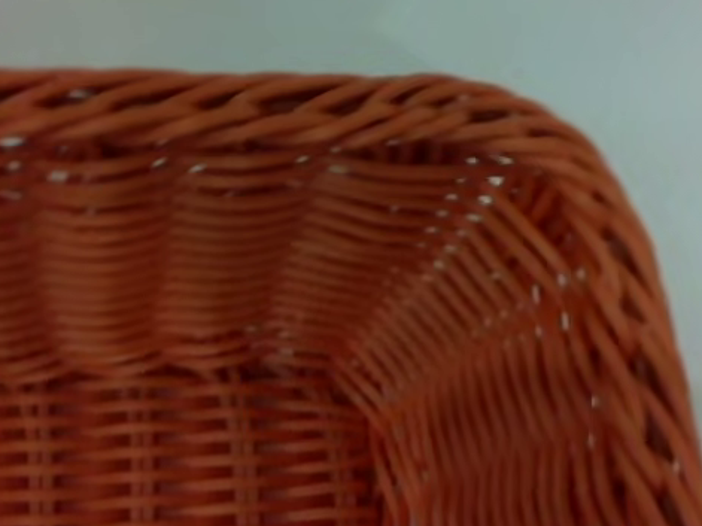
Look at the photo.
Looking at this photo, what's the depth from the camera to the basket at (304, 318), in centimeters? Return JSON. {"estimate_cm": 20.3}
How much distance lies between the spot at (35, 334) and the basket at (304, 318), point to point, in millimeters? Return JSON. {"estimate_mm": 57}
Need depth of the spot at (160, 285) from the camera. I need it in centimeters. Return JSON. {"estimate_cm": 18.3}
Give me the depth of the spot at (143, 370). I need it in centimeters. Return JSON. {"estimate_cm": 20.4}
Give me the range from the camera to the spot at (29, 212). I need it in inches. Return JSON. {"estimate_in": 6.2}
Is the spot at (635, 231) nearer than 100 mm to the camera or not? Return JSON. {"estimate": false}
